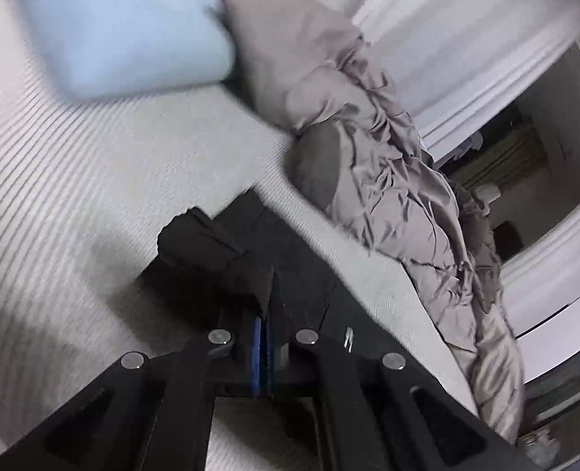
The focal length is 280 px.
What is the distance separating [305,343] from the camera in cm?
8.0

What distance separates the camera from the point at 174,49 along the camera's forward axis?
35.1 cm

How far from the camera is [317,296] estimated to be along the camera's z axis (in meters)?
0.442

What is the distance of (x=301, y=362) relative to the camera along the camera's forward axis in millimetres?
78

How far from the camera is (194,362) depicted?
0.224 feet

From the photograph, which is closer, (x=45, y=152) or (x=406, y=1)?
(x=45, y=152)

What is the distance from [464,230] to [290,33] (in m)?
1.024

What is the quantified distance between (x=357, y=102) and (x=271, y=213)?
462 millimetres

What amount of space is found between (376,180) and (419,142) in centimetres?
33.5

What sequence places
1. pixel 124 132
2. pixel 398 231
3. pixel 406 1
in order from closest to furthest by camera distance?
1. pixel 124 132
2. pixel 398 231
3. pixel 406 1

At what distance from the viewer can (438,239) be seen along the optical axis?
0.850 meters

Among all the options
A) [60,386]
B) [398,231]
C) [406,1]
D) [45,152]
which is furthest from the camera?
[406,1]

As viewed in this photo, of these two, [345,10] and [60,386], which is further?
[345,10]

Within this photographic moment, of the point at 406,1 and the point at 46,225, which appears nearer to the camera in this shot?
the point at 46,225

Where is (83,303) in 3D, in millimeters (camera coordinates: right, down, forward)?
(-162, 58, 175)

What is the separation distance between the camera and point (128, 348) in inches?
7.39

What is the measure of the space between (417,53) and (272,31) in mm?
1834

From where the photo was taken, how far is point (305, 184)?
591mm

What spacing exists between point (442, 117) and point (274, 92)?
6.112ft

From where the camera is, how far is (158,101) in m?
0.372

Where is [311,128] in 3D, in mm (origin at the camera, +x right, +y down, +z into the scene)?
(56, -258, 651)

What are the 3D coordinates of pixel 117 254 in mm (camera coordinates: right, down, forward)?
(-156, 20, 221)

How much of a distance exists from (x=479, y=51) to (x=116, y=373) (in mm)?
2534
